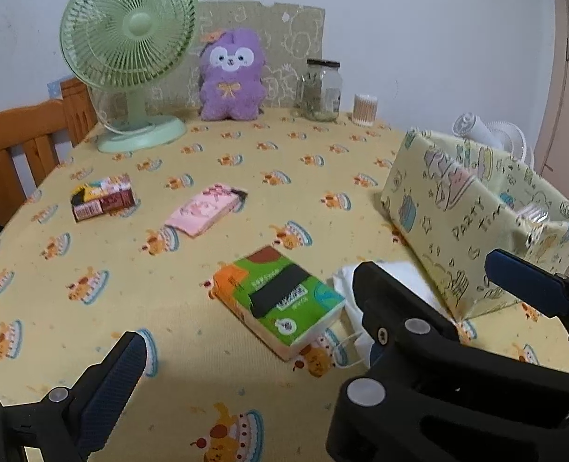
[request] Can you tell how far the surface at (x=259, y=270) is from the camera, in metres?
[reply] 0.191 metres
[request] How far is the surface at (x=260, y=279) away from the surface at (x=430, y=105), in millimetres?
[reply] 864 millimetres
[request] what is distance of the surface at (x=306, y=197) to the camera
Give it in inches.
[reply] 12.8 inches
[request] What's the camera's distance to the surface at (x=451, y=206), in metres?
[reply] 0.197 metres
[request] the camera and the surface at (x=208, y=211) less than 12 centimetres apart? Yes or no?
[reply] No
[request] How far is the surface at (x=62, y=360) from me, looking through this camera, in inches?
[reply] 5.4 inches
